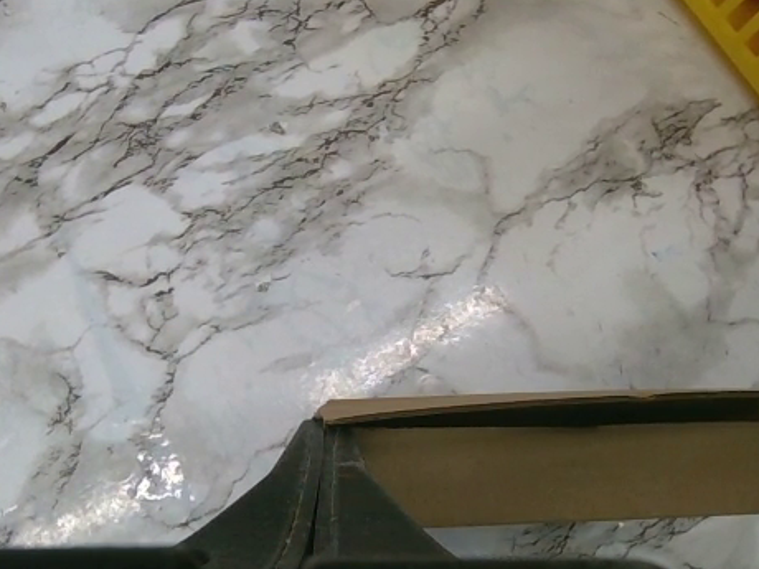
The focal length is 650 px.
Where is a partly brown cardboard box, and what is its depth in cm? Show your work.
Pixel: (555, 457)
Endpoints: (584, 393), (588, 518)
Size in pixels = sqrt((588 - 584)^2 + (518 - 393)^2) = 125 px
Physical size: about 3.2 cm
Distance from the camera = focal length * physical size / size in pixels = 650 * 3.2 / 125 = 16.6 cm
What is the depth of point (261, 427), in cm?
23.6
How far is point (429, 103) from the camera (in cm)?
28.0
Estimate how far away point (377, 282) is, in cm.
25.6
